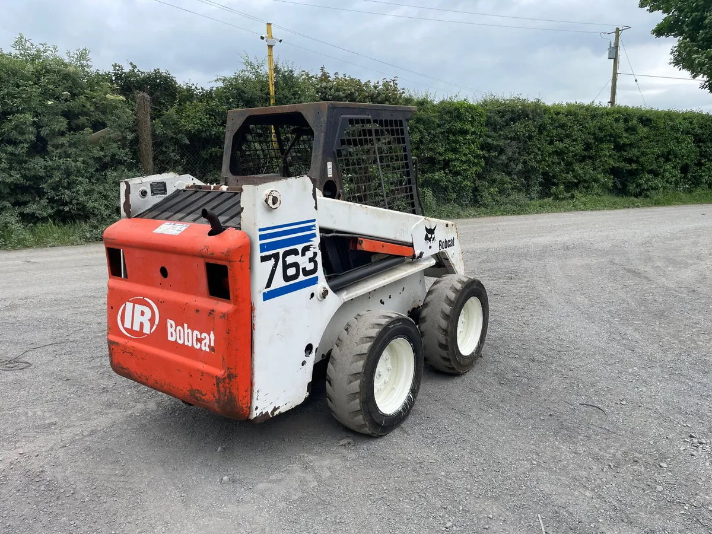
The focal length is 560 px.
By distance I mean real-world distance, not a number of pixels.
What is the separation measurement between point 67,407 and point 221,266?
1992mm

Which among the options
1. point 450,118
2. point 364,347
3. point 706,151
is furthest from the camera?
point 706,151

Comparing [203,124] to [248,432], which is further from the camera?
[203,124]

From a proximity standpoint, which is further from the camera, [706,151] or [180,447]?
[706,151]

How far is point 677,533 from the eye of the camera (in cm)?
272

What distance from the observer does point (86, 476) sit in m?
3.18

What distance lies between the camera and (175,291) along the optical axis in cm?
318

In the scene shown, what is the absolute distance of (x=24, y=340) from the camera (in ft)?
17.5

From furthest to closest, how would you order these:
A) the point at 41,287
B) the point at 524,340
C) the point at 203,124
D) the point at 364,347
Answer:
the point at 203,124
the point at 41,287
the point at 524,340
the point at 364,347

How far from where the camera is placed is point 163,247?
125 inches

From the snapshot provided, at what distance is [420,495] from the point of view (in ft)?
9.81

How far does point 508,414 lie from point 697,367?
205 centimetres

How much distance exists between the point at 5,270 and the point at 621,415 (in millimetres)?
8269

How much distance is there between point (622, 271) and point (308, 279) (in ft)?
21.4

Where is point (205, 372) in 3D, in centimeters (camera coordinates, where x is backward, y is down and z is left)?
(-304, 58, 82)

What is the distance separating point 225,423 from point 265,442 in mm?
423

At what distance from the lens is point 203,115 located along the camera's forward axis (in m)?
12.1

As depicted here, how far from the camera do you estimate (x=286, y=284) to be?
3084mm

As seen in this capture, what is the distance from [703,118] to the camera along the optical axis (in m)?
20.6

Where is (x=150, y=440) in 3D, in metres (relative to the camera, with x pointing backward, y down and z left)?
(-3.58, 1.12, 1.32)

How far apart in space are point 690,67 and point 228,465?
22.4 metres

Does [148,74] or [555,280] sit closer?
[555,280]

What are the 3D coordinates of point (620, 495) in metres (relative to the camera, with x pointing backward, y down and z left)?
(-3.01, 1.23, -1.43)
